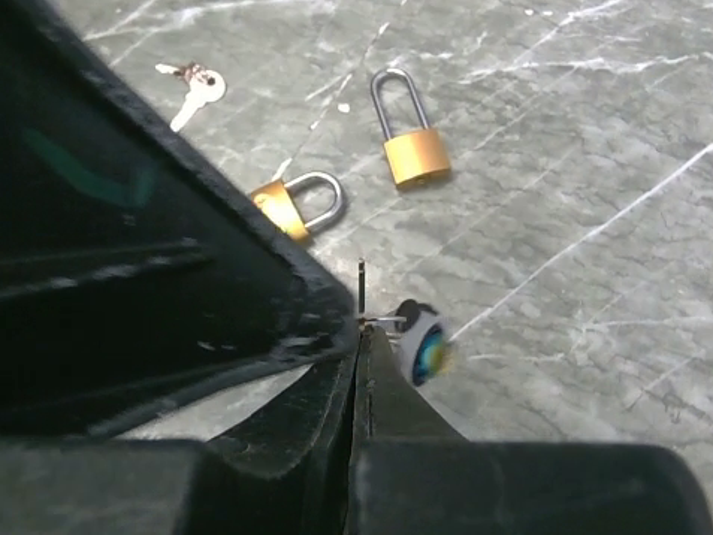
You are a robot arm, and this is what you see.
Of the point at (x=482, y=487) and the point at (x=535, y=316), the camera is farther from the point at (x=535, y=316).
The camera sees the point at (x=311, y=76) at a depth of 0.342 meters.
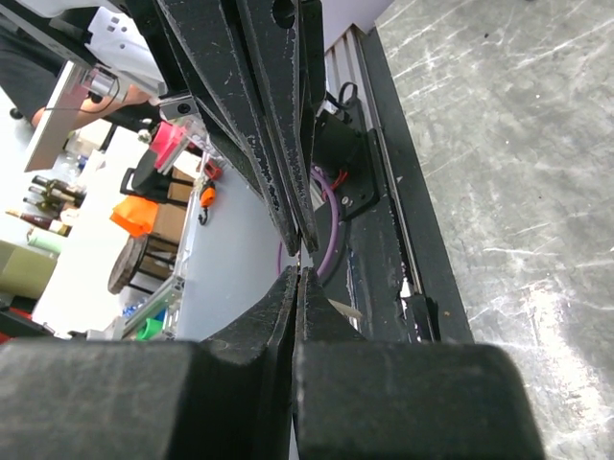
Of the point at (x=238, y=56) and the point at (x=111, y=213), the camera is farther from the point at (x=111, y=213).
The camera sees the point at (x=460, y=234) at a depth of 0.319 meters.
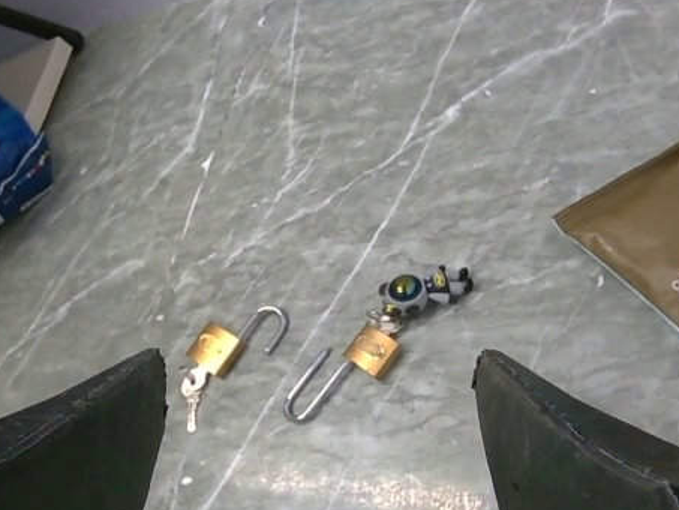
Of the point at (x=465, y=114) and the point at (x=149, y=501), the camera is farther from the point at (x=465, y=114).
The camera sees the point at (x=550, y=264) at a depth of 0.361 meters.
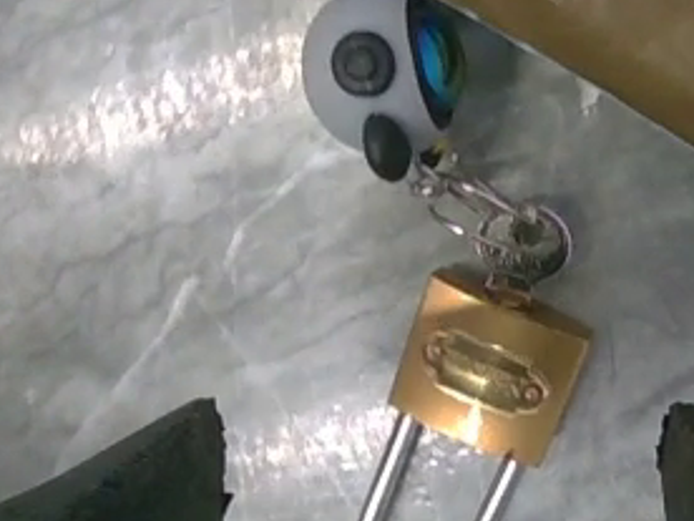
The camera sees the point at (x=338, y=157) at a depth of 0.180 meters.
